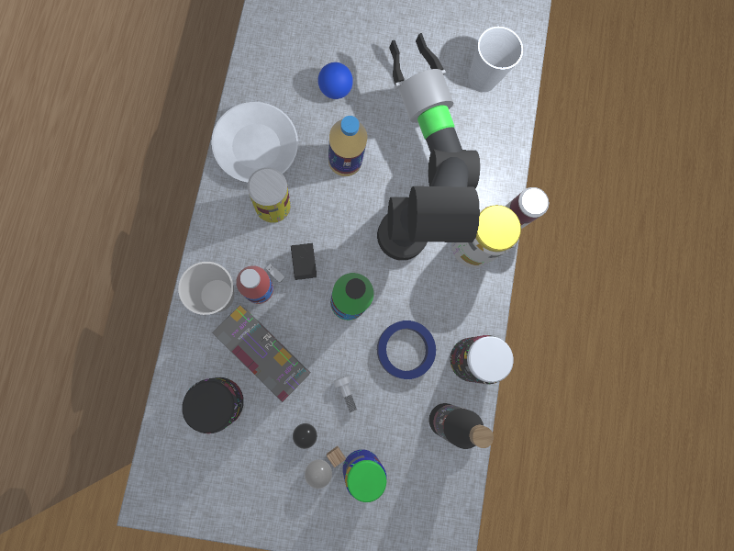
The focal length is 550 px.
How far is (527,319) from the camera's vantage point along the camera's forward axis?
2009mm

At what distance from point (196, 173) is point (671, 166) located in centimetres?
179.9

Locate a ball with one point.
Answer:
(335, 80)

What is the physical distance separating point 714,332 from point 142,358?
1998 millimetres

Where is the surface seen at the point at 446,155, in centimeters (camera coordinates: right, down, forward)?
(13.8, -20.9, 95.3)

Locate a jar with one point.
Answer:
(212,405)

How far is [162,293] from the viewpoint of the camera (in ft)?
4.58

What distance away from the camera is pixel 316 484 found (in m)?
0.92

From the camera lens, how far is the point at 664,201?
2132 millimetres

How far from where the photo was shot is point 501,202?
3.508 ft

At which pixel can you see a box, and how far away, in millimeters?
(261, 353), 894 millimeters

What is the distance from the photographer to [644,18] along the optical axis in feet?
7.39

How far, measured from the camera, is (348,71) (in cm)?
102.3

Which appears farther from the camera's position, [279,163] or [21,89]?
[279,163]

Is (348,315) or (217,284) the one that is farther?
(217,284)

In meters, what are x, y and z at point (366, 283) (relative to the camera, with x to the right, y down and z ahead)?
(-0.001, 0.012, 0.862)

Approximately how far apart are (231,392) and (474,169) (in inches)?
21.89

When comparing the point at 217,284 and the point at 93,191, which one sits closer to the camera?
the point at 93,191

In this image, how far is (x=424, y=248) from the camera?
104.1 centimetres

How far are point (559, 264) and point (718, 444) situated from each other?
2.846 ft
